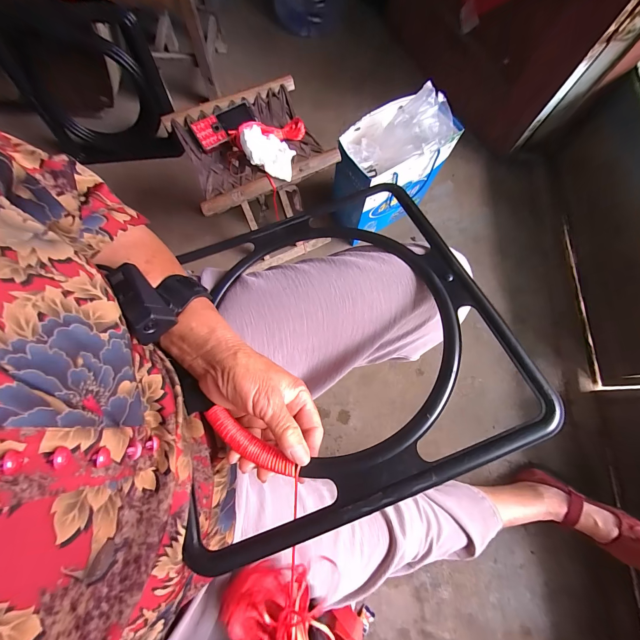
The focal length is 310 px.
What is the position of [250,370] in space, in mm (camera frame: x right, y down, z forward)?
(-60, 44, 265)

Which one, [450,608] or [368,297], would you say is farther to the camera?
[450,608]

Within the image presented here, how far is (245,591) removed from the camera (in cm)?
28.6

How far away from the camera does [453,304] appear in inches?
12.01

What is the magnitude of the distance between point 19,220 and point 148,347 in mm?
123

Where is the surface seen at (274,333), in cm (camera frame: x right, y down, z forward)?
(-4.9, 1.4, 33.0)

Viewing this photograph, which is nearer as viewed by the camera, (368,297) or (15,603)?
(15,603)

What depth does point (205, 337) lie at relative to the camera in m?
0.278

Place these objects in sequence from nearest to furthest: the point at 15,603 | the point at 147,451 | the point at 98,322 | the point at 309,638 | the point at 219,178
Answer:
the point at 15,603
the point at 98,322
the point at 147,451
the point at 309,638
the point at 219,178

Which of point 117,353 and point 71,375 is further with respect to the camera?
point 117,353

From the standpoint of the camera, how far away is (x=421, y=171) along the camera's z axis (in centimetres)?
70.5

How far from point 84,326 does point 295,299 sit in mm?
181

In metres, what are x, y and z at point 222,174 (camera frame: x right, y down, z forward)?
(-0.187, -0.280, 0.593)

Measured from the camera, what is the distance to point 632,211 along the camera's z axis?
2.571 ft

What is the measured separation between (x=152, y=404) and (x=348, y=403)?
0.575 m

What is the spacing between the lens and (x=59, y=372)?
7.19 inches

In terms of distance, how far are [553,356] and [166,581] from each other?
93.1 cm

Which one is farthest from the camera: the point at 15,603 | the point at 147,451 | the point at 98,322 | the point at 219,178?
the point at 219,178

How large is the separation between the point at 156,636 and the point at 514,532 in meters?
0.771

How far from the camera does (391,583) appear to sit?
0.686 meters

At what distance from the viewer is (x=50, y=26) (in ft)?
2.368

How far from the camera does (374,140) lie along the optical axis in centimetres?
65.7

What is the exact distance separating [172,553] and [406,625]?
69.4 cm
